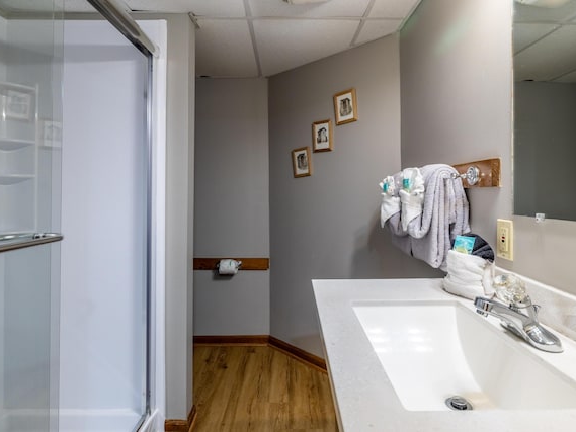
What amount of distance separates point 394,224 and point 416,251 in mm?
144

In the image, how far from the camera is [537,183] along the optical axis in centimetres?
82

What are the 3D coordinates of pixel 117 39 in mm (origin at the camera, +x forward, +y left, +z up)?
(1536, 907, 936)

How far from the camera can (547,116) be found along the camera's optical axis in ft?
2.60

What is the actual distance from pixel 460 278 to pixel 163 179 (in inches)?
54.7

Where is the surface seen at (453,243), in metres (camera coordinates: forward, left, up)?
(1.14, -0.62, -0.10)

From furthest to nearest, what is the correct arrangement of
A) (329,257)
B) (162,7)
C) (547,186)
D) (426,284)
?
1. (329,257)
2. (162,7)
3. (426,284)
4. (547,186)

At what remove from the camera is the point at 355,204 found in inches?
76.0

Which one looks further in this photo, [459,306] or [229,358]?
[229,358]

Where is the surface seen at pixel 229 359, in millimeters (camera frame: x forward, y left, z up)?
(2247, 455, -1104)

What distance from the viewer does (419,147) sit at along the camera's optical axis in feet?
5.04

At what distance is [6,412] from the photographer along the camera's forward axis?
4.47 feet

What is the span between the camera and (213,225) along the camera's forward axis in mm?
2454

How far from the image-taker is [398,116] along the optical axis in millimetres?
1763

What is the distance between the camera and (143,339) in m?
1.55

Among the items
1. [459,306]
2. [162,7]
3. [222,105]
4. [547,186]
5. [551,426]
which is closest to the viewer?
[551,426]

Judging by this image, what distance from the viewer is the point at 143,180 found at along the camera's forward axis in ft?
5.11

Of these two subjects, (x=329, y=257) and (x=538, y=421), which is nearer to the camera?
(x=538, y=421)

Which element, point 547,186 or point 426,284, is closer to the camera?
point 547,186

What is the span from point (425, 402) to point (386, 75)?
5.63 feet

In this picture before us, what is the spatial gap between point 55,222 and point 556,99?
5.88 feet

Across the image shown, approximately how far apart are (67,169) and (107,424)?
1391mm

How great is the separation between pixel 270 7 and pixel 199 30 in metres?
0.48
